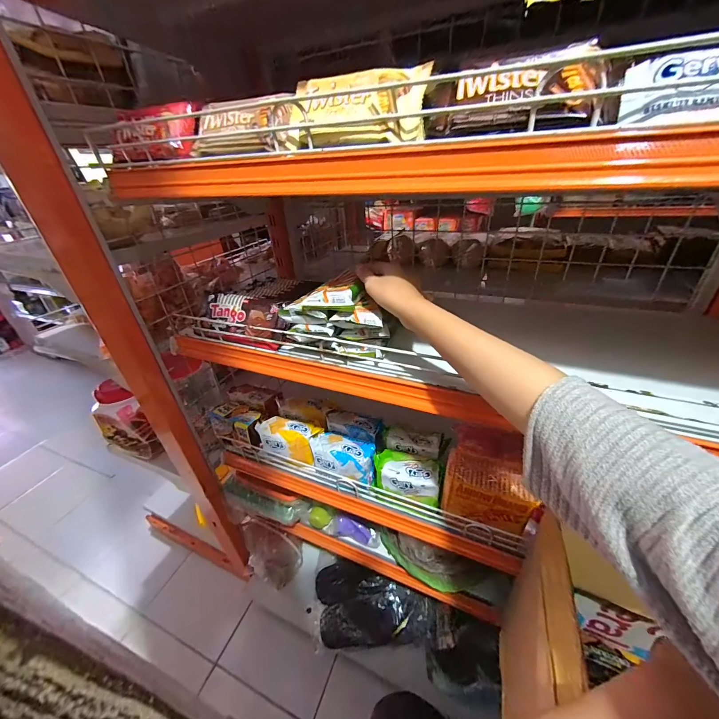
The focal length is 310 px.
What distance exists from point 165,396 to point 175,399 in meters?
0.021

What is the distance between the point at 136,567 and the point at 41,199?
128.7cm

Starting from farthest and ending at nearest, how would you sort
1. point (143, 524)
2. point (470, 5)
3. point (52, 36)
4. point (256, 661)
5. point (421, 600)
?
1. point (143, 524)
2. point (256, 661)
3. point (421, 600)
4. point (470, 5)
5. point (52, 36)

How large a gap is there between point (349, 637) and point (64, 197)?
1055mm

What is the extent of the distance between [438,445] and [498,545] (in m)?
0.179

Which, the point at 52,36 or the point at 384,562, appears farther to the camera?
the point at 384,562

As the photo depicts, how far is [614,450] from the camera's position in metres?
0.196

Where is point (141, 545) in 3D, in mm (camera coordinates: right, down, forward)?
(-853, 728, 1215)

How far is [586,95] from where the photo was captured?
0.226 m

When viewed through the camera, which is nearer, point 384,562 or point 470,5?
point 470,5

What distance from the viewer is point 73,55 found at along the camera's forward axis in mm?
429

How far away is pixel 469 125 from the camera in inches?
10.16

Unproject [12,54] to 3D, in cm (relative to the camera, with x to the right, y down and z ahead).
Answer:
(-41.1, -36.1, 36.8)

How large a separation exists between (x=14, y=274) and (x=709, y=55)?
301.2 centimetres

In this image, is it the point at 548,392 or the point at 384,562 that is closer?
the point at 548,392

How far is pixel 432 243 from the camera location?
0.829 meters

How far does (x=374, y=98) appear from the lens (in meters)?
0.286

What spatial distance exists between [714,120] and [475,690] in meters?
1.030

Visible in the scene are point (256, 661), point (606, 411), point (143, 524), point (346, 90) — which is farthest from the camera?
point (143, 524)

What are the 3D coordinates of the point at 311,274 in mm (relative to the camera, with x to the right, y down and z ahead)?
(-132, -232, 853)

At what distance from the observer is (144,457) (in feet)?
2.791

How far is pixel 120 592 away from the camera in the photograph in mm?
1045

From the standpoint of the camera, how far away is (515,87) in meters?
0.247
